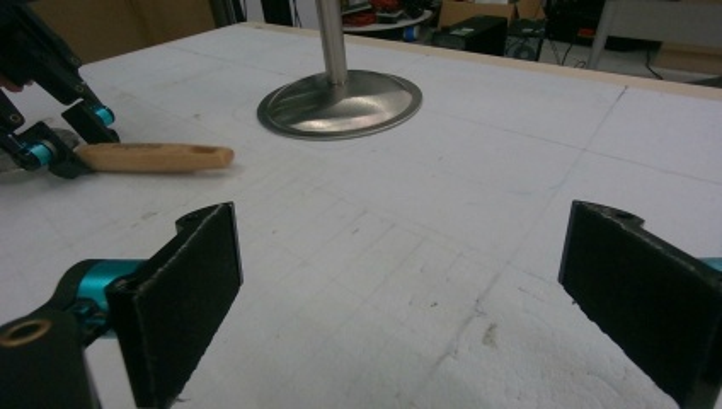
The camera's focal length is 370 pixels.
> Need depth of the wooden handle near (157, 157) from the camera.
25.0cm.
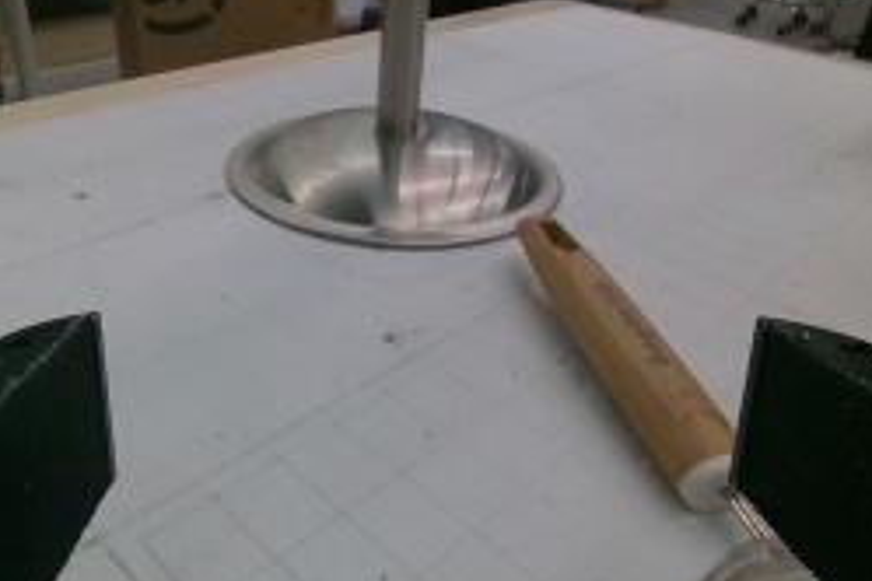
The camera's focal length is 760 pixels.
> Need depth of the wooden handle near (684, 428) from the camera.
18.6cm.
